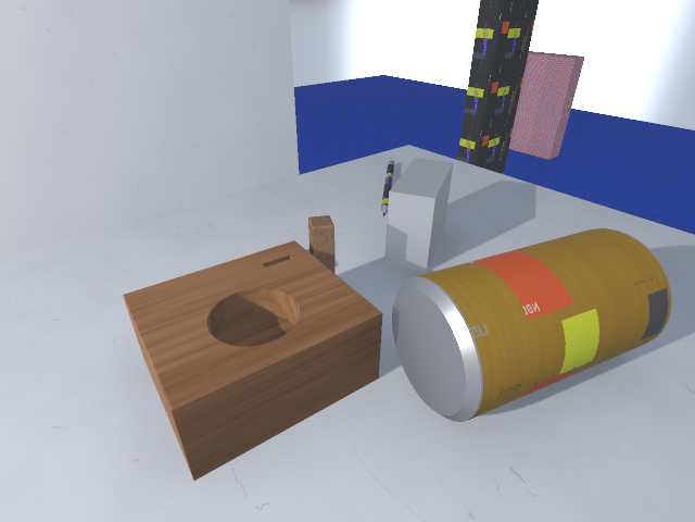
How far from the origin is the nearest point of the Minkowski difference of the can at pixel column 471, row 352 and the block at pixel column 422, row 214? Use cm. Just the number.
6
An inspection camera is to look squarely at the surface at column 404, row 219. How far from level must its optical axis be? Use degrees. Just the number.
0
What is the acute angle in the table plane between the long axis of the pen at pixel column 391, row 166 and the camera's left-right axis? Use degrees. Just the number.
82
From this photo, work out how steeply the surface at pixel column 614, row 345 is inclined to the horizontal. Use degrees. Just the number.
90
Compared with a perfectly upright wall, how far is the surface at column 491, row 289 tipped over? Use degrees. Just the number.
76
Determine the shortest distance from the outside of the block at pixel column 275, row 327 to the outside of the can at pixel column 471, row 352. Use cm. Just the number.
1
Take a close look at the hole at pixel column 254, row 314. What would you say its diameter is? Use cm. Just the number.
4
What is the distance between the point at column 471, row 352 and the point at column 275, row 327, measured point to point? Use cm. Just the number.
10
